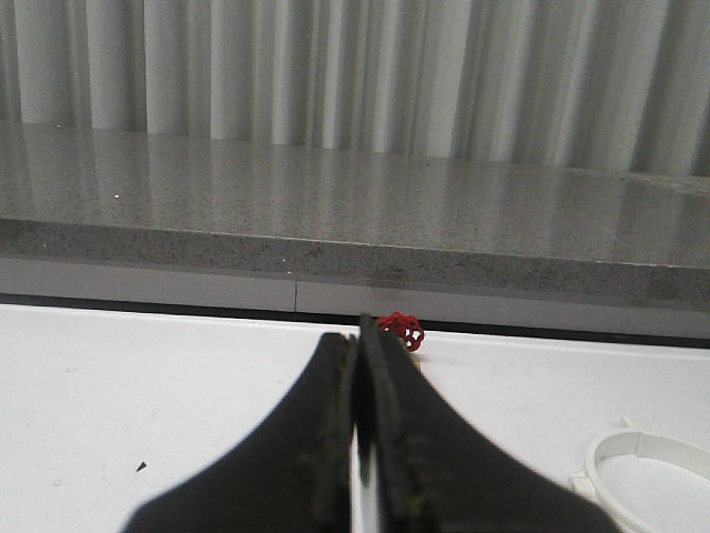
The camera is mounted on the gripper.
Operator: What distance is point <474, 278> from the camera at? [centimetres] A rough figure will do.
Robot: 57 cm.
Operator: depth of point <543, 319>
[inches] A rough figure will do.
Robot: 24 in.
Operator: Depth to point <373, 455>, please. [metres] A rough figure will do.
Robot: 0.09 m.
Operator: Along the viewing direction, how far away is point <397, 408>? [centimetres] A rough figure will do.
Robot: 9 cm.
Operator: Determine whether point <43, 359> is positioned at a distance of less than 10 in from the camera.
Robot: No.
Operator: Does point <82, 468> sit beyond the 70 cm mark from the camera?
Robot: No.
